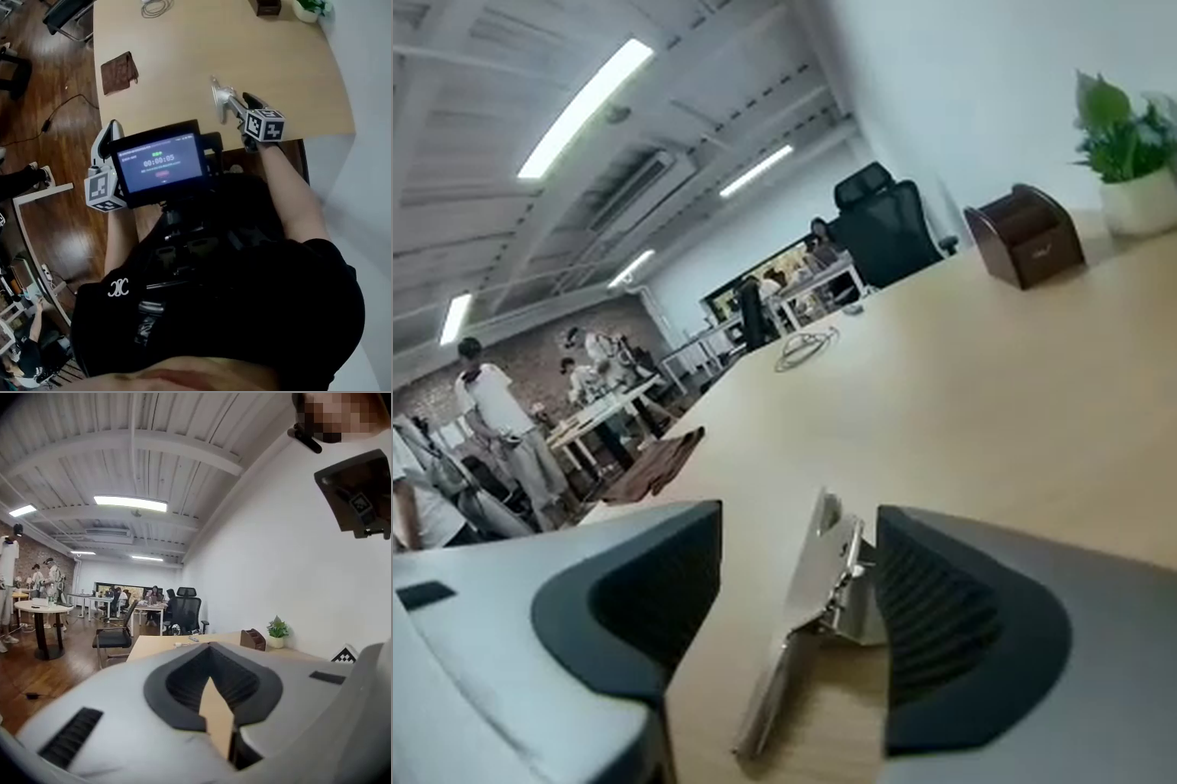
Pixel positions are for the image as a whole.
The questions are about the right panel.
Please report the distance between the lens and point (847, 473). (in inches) 11.4
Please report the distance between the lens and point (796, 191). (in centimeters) 389.3
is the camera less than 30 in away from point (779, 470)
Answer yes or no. Yes.
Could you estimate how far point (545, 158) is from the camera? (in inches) 57.8
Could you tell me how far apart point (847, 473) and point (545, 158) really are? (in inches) 96.1
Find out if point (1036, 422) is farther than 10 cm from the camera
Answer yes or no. Yes.
